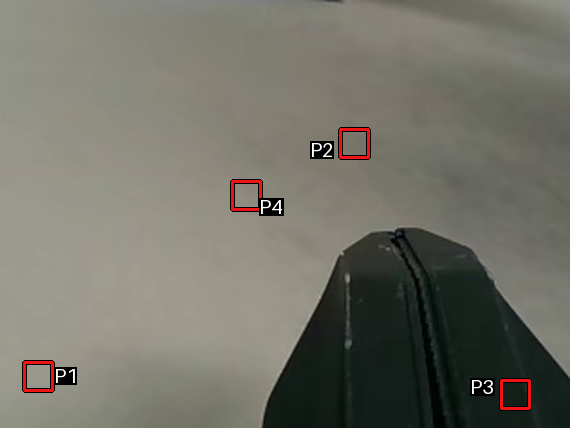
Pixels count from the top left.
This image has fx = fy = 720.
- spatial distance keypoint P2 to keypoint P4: 61 mm
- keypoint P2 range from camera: 279 mm
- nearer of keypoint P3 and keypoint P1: keypoint P3
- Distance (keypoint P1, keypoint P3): 126 mm
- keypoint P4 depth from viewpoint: 238 mm
